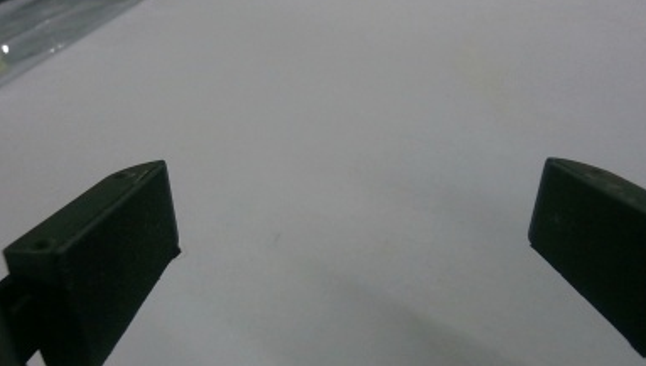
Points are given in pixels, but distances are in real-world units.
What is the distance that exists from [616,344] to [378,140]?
13.4 cm

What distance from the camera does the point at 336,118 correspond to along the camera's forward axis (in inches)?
8.92

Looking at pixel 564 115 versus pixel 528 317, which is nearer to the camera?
pixel 528 317

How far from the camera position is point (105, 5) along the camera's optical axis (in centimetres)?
43.6

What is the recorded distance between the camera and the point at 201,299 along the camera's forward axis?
160 millimetres

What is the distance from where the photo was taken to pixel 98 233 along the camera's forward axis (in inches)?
2.48

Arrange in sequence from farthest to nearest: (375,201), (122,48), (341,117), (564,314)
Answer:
(122,48) → (341,117) → (375,201) → (564,314)

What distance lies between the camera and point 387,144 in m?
0.205

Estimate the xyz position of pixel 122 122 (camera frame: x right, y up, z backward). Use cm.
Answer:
(-14.3, 4.3, -26.1)

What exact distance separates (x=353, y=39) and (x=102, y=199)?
0.848 ft

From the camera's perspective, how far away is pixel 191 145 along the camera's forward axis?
231mm

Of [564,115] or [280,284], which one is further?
[564,115]

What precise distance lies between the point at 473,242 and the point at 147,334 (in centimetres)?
14.3

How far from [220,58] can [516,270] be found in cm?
26.6

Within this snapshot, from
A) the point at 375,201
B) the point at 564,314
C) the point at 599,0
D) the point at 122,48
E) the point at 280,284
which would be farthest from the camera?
the point at 122,48

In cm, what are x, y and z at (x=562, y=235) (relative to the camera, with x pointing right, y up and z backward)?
(5.3, -1.2, -8.0)

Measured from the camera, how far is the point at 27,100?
0.306m

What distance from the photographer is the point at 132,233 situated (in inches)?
2.82

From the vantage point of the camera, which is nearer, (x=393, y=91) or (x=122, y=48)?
(x=393, y=91)

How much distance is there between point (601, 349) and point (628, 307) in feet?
0.246

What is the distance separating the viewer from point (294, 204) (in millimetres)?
187

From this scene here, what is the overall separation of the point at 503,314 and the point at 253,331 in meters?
0.096

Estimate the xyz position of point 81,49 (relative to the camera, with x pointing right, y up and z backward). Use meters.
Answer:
(-0.240, 0.133, -0.364)
